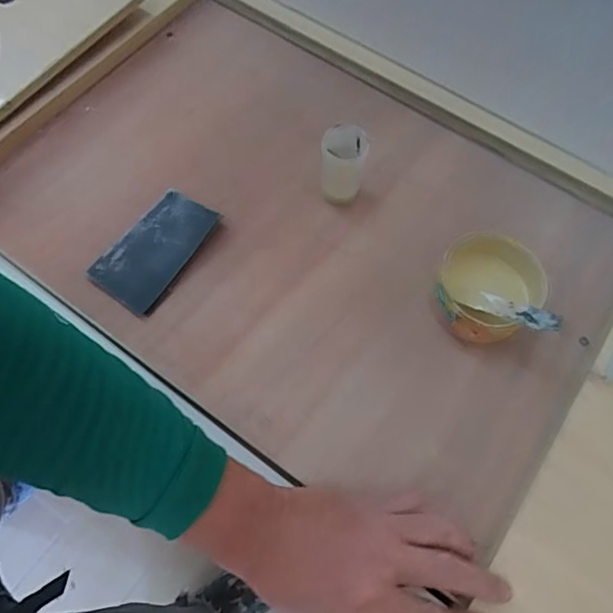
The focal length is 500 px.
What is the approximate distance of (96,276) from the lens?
43.0cm

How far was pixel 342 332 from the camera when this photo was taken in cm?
42.5

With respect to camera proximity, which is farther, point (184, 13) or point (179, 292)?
point (184, 13)

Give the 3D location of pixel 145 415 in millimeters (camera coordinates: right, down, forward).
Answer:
(-95, 64, 293)

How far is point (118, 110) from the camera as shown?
508 millimetres

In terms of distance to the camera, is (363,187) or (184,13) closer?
(363,187)

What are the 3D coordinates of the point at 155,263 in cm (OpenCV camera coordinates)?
(-13.2, -3.7, 43.6)

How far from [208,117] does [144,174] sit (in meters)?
0.099

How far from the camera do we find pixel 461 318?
0.402 m

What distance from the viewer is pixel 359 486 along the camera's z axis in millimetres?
372

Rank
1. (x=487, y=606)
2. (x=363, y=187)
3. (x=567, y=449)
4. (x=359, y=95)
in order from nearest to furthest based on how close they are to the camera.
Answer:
(x=487, y=606) → (x=567, y=449) → (x=363, y=187) → (x=359, y=95)

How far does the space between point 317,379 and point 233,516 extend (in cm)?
12.9

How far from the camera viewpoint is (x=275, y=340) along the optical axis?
0.421m

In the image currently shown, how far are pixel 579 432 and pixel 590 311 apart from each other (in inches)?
4.64

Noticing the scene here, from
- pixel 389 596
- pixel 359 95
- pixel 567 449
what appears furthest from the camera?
pixel 359 95

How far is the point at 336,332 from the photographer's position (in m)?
0.424

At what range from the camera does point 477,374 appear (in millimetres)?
414

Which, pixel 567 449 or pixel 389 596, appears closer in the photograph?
pixel 389 596

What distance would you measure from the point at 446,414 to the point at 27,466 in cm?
29.3

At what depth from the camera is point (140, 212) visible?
459mm

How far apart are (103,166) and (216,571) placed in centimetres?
87.3

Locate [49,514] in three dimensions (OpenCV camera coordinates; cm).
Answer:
(-54.7, 44.2, 106.2)

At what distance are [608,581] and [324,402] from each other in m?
0.227
